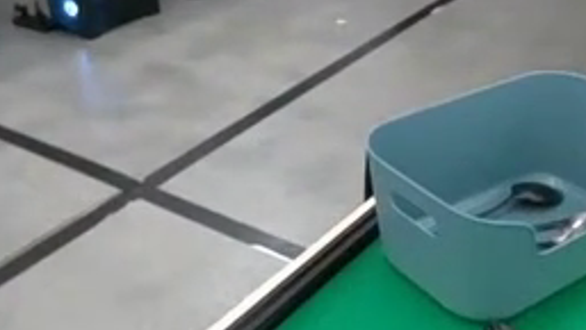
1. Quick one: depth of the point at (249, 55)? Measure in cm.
Roughly 315.0 cm from the viewpoint.
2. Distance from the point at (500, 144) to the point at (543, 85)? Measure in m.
Best guess: 0.072 m.
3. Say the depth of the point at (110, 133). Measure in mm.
Around 2637 mm.
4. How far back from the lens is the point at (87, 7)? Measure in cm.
It's roughly 330.8 cm from the lens.
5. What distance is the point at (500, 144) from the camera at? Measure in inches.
It's roughly 29.2 in from the lens.
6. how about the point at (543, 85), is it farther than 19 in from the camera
Yes.
